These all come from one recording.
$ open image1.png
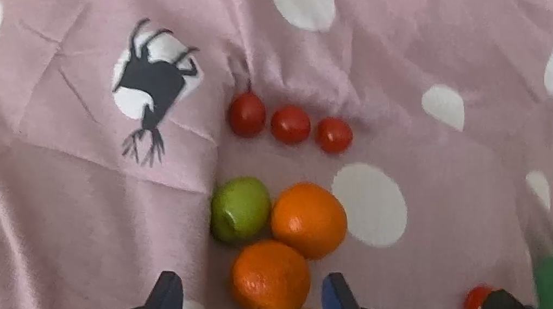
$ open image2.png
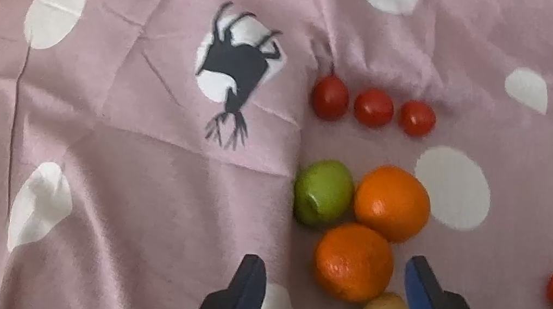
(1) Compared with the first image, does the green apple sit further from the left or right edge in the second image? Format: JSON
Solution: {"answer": "left"}
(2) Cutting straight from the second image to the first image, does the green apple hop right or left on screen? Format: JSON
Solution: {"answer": "left"}
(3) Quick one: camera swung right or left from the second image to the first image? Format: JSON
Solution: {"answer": "right"}
